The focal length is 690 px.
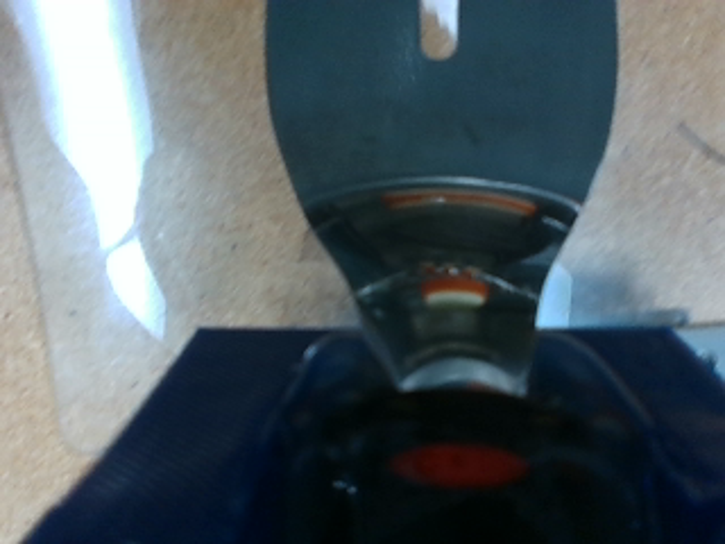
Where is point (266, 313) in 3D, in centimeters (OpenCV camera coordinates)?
(-4.0, 1.6, 25.9)

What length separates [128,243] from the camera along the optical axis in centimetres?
25.2

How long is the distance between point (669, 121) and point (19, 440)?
0.880 feet

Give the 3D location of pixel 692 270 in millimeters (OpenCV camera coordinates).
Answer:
(120, 0, 263)

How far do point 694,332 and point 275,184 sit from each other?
16.6cm

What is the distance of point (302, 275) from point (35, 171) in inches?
3.96

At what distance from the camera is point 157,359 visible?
0.852 ft

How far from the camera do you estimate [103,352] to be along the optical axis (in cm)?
25.8

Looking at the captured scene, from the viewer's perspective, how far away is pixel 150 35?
0.241m

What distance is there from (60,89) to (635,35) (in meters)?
0.203

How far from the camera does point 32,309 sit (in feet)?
0.836

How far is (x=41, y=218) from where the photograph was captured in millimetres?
249

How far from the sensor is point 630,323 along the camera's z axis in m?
0.265

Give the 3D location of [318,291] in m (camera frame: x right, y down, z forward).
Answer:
(-0.021, 0.008, 0.258)

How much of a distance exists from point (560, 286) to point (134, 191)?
0.160 metres

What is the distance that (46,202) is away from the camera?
0.248 m

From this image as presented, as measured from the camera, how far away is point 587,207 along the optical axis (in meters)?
0.258

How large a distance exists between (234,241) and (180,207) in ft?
0.074
